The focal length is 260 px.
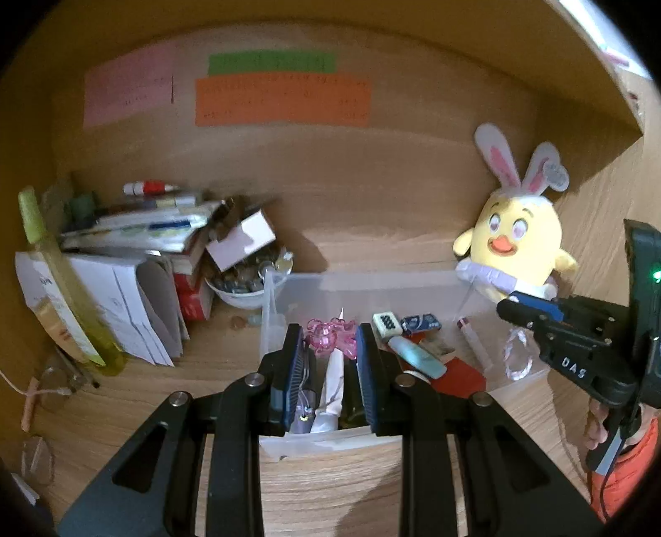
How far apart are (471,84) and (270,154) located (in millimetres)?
300

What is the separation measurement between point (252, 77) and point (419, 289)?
31.5 cm

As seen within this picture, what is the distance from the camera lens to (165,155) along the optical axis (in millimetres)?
246

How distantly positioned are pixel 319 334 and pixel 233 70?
0.946 feet

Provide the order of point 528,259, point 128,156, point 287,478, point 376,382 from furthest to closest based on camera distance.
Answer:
1. point 528,259
2. point 128,156
3. point 287,478
4. point 376,382

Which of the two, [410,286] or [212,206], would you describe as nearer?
[212,206]

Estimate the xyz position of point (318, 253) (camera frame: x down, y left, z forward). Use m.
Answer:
(-0.022, 0.017, 0.375)

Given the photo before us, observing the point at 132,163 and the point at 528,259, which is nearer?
the point at 132,163

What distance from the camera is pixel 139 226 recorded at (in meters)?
0.191

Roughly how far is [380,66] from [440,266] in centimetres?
34.1

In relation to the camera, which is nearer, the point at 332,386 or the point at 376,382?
the point at 376,382

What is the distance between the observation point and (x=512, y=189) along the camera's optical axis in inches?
11.85

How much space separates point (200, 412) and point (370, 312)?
0.820 ft

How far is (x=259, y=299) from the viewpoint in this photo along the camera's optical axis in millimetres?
266

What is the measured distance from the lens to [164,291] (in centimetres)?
21.0

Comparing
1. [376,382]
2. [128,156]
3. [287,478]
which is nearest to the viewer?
[376,382]

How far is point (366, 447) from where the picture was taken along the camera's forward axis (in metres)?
0.185

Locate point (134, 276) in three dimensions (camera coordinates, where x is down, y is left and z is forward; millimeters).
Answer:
(6, 153, 156)

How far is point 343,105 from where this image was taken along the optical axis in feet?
0.852

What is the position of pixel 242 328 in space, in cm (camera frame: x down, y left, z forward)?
(7.1, 10.5, 28.6)

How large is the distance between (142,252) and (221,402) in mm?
174

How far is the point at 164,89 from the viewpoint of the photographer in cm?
19.6

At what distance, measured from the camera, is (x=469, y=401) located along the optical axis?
0.208 ft
